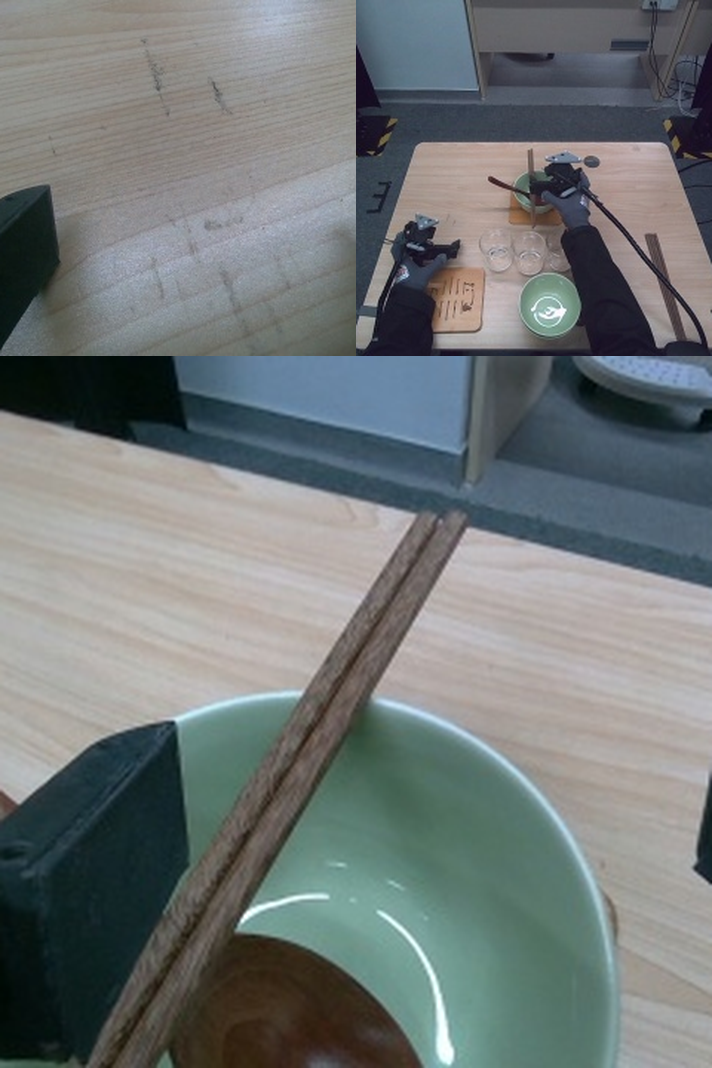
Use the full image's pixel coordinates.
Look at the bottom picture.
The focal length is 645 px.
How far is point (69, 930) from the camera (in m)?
0.065
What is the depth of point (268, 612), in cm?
28.2
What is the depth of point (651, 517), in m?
1.373
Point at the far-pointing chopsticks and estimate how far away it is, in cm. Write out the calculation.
Position in the image: (283, 781)
Edge pixels: (254, 777), (303, 805)
Size in pixels = √((303 - 254)² + (805 - 777)²) = 56 px
Physical size ≈ 1.2 cm
Distance from the camera = focal length · physical size / size in pixels = 645 · 1.2 / 56 = 13.8 cm
